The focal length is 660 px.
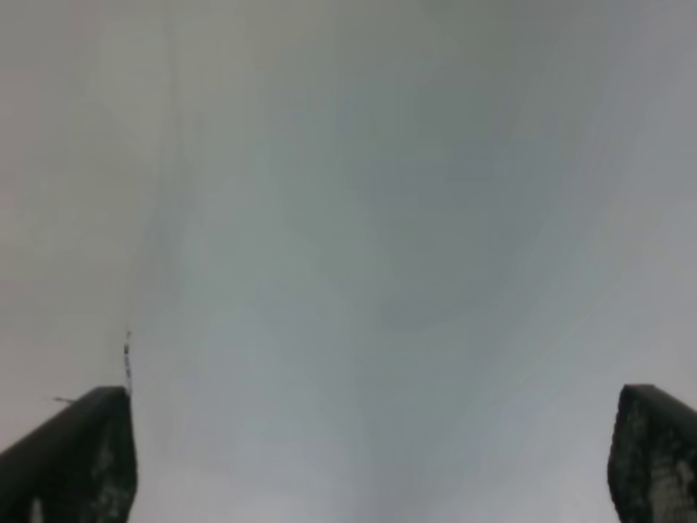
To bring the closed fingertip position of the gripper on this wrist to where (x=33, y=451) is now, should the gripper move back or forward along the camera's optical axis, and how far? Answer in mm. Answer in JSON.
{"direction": "back", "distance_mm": 25}

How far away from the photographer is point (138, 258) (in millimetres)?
278

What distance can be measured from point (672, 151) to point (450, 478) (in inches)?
6.31

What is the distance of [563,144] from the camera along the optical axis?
0.818 ft

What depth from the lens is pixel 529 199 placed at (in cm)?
25.6

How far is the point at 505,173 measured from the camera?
0.254 meters

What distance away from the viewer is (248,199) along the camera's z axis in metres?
0.267

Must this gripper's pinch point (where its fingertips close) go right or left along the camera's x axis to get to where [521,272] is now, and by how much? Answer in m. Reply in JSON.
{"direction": "right", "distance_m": 0.065}

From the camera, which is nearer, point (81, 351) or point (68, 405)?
point (68, 405)

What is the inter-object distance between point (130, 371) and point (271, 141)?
12.0 cm

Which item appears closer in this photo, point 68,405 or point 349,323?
point 68,405

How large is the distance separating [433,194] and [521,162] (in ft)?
0.113

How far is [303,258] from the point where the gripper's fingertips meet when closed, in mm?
156

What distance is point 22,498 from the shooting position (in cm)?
9.2

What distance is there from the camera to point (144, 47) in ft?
0.839

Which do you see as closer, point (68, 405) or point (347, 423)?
point (68, 405)

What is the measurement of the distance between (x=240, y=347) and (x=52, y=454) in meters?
0.186

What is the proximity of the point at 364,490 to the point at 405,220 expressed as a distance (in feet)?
0.407

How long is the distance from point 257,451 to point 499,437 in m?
0.106

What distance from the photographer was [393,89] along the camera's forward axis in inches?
9.86

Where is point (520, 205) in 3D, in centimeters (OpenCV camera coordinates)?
(6.5, -2.2, 25.7)

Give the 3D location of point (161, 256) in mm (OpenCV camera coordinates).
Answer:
(-79, -2, 277)

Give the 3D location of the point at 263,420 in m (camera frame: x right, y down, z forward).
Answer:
(-0.039, 0.069, 0.293)

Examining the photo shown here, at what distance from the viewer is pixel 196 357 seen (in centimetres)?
28.8

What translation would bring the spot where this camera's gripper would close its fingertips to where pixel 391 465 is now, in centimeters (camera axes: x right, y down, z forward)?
(1.5, 5.9, 17.2)
